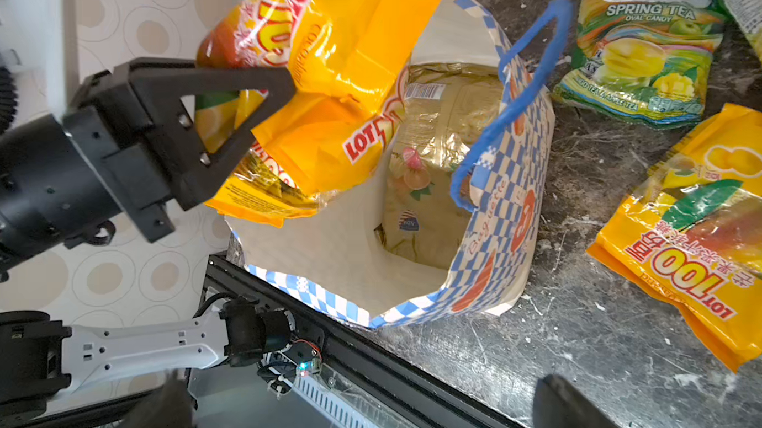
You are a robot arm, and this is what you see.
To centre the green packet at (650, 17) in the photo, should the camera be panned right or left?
right
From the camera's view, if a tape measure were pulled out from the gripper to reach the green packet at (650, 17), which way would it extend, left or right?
right
